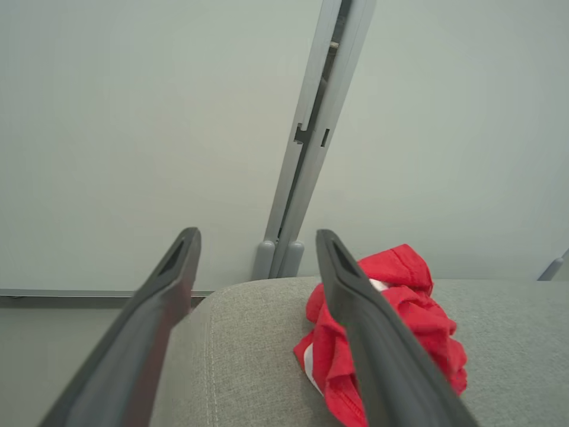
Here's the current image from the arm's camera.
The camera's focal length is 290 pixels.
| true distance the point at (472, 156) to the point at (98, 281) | 34.6 inches |
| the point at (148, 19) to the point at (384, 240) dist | 26.6 inches |
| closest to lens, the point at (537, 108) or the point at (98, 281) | the point at (98, 281) |
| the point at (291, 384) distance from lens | 10.3 inches |
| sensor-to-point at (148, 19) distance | 15.6 inches |
